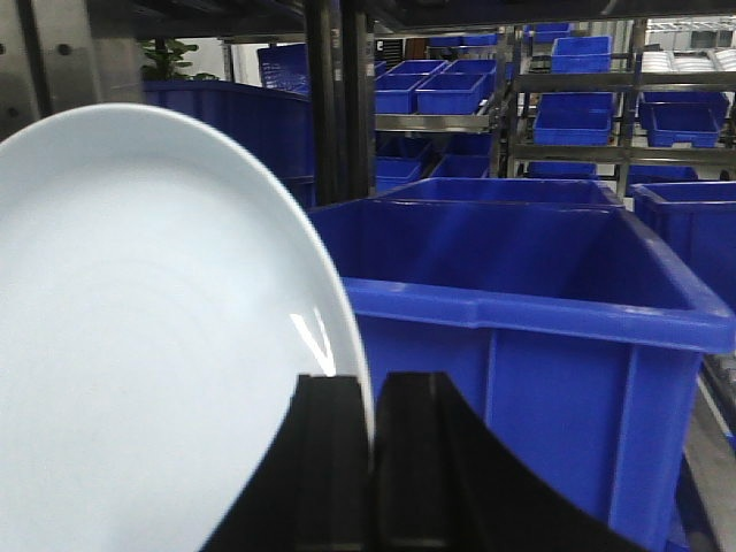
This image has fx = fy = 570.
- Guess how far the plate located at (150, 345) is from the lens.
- 156 millimetres.
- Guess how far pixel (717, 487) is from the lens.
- 391 millimetres.
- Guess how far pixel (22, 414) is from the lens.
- 165 millimetres.
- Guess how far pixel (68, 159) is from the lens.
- 154 millimetres.
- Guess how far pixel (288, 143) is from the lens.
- 1061 millimetres.
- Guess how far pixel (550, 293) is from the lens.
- 724 millimetres.
